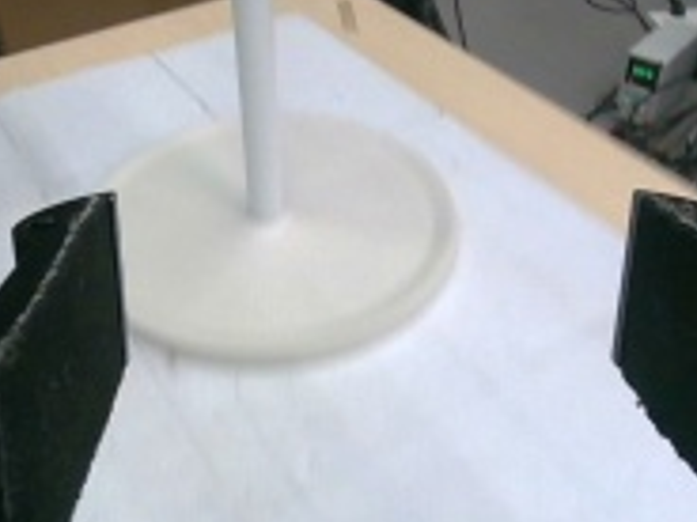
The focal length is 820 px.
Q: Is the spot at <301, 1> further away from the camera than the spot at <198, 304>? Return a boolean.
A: True
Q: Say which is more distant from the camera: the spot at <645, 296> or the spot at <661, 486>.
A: spot at <661, 486>
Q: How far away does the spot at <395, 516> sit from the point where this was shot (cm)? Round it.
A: 32
